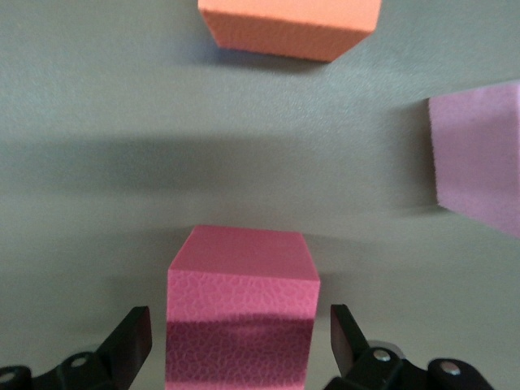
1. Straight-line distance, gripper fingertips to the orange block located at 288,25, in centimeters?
about 13.3 centimeters
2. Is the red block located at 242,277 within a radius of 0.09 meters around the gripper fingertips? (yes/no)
yes
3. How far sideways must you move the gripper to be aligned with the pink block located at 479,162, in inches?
right by 3.9 inches
